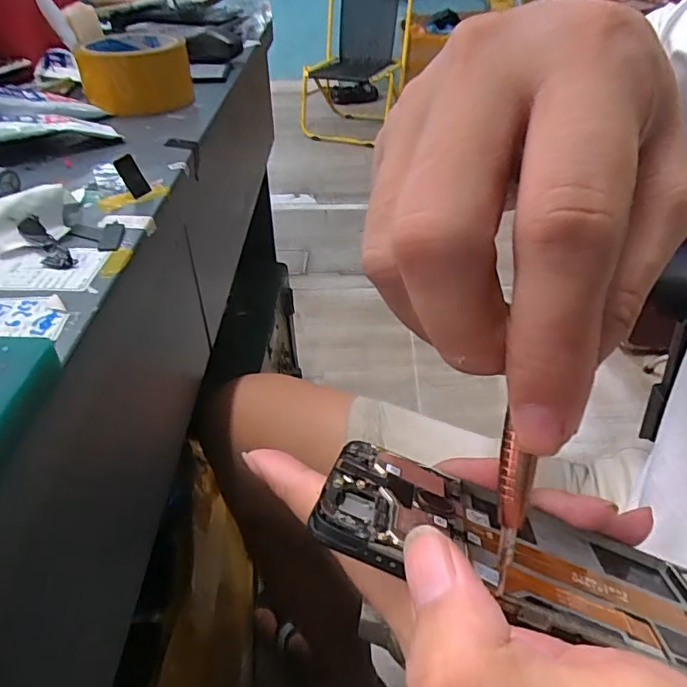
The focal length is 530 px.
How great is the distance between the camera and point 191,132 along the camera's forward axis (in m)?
0.44

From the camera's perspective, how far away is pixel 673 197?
13.9cm

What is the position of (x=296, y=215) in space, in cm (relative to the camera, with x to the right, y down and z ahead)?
(-17.6, -48.1, 198.4)

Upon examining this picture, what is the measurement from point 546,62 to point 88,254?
0.788ft

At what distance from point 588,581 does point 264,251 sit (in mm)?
930

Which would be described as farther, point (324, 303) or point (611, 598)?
point (324, 303)

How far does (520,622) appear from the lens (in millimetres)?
139

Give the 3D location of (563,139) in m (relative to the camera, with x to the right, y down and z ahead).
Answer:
(0.046, -0.042, 0.110)

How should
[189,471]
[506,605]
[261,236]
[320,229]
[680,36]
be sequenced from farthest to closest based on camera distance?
[320,229], [261,236], [189,471], [680,36], [506,605]

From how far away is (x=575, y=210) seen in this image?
10.4cm

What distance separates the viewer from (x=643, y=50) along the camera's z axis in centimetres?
12.0

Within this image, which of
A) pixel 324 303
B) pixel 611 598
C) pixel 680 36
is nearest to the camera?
pixel 611 598

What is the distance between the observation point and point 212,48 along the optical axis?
59.7 cm

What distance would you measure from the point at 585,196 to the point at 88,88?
517mm

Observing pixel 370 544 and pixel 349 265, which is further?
pixel 349 265

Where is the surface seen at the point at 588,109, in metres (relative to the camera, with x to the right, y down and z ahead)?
(0.051, -0.048, 0.110)

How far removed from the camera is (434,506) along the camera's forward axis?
0.565 ft

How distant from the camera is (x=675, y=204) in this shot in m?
0.14

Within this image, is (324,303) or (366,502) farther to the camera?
(324,303)

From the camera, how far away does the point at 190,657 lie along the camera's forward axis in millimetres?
527

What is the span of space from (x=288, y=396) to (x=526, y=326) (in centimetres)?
40.6

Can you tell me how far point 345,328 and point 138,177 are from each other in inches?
44.61

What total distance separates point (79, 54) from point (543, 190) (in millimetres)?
489
